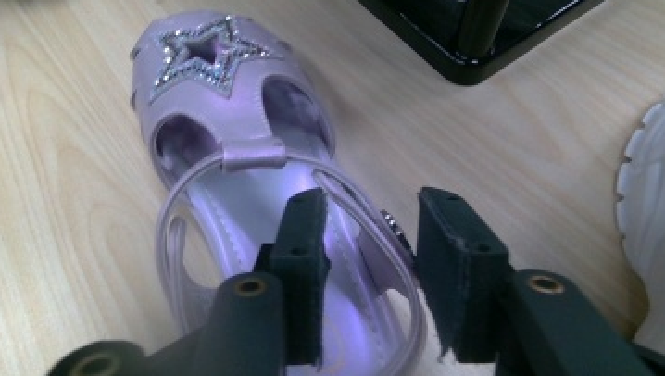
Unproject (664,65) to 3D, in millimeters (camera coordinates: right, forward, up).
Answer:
(157, 190, 58)

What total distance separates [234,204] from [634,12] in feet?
0.727

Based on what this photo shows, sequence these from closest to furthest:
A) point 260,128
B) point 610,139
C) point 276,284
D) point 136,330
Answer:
1. point 276,284
2. point 260,128
3. point 136,330
4. point 610,139

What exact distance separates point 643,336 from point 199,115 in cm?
15.3

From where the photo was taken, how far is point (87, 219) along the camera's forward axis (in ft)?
0.553

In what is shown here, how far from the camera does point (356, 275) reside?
12.3cm

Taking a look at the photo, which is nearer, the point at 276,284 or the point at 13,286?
the point at 276,284

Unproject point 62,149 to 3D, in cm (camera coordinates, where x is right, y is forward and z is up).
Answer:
(-12.5, 18.6, 1.8)

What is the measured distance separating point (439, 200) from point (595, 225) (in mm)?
101

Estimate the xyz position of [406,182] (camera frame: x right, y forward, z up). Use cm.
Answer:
(3.1, 16.9, 0.2)

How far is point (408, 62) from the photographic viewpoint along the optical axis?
0.198m

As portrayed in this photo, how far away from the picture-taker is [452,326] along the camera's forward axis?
76 mm

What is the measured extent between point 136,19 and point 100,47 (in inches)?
0.97

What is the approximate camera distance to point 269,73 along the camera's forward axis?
13.2 cm

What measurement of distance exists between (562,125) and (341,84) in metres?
0.101

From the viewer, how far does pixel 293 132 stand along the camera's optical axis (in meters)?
0.164

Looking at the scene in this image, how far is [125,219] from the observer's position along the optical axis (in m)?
0.168

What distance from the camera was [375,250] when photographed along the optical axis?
0.122m

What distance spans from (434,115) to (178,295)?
13.0 cm

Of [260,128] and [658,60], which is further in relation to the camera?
[658,60]

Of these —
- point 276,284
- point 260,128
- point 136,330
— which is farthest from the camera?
point 136,330

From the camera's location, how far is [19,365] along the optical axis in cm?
14.4

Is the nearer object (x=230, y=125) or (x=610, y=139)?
(x=230, y=125)
